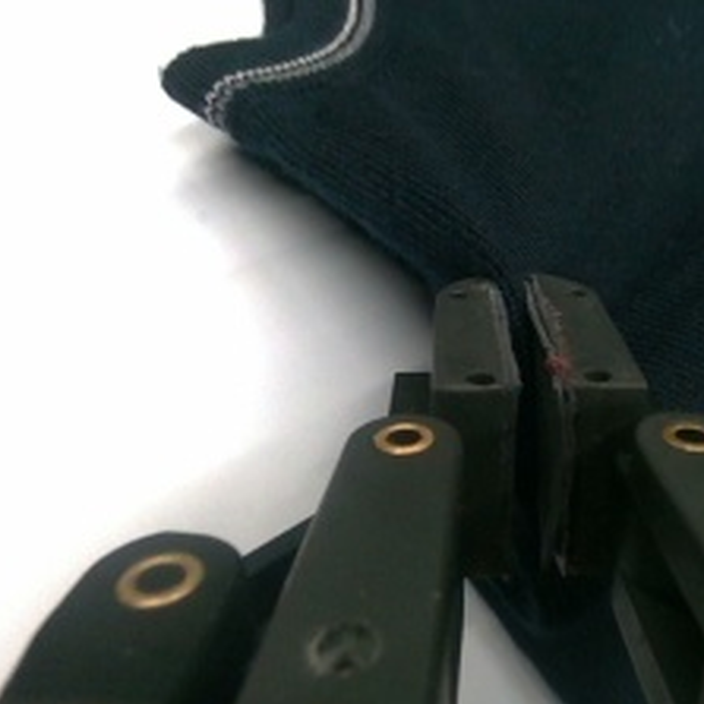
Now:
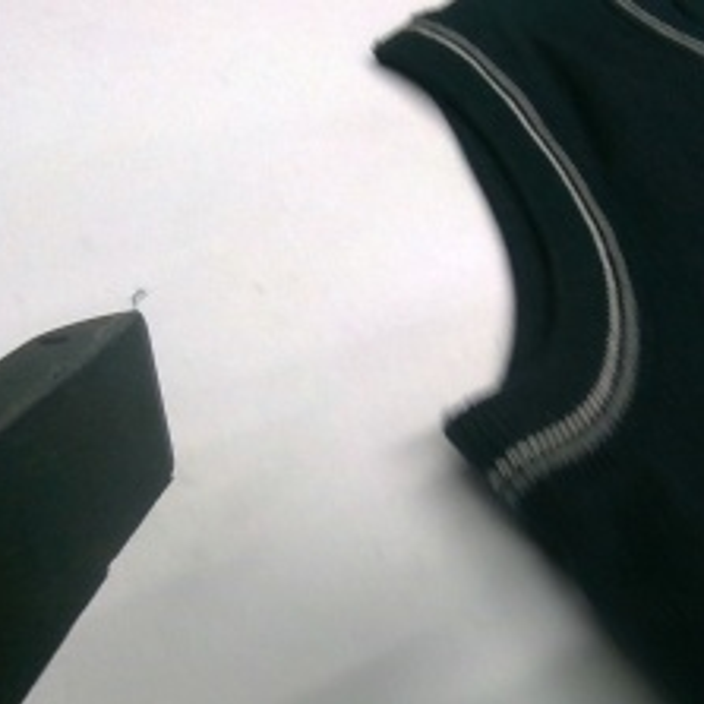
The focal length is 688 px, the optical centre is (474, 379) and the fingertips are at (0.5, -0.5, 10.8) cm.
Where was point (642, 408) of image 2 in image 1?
[363, 58]
